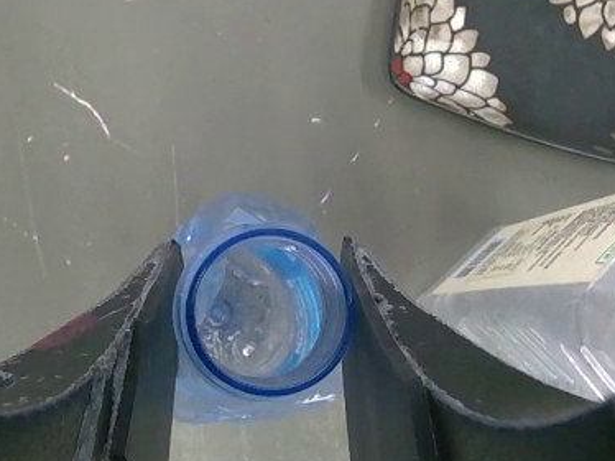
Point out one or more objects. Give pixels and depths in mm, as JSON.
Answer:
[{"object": "blue-tinted bottle", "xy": [258, 315], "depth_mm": 145}]

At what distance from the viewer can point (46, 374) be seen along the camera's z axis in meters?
0.078

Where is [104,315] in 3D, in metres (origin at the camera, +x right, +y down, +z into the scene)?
(-0.032, 0.013, 0.100)

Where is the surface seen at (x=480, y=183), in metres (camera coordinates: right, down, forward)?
(0.094, -0.026, 0.352)

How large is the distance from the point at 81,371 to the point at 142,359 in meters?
0.012

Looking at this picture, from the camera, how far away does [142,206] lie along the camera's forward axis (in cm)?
32.3

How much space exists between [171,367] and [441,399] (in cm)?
6.2

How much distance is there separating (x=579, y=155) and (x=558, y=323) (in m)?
0.181

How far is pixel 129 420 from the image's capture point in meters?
0.083

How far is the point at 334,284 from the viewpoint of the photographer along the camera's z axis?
5.16 inches

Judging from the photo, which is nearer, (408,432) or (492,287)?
(408,432)

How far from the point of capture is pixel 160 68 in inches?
13.12

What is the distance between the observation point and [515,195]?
35.5 centimetres

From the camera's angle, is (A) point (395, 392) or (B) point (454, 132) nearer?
(A) point (395, 392)

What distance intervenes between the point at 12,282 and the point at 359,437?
0.248 m

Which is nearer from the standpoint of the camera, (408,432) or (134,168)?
(408,432)

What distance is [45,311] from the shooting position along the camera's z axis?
12.23 inches

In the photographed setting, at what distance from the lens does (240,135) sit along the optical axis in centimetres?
33.5
